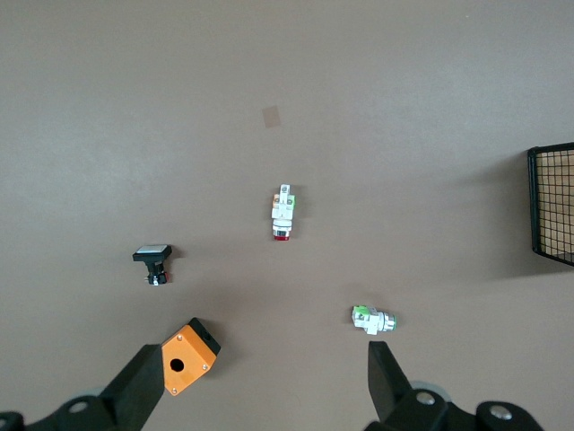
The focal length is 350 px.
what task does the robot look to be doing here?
It looks like it's picking up small parts from the surface, probably to put them in the basket.
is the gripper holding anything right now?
No, there's nothing between the fingers.
how far away is the spot at 289,159 from the camera in this shot
I need it in cm. Answer in a sentence.
I'd estimate 52.8 cm.
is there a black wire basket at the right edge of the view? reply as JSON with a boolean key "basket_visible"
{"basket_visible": true}
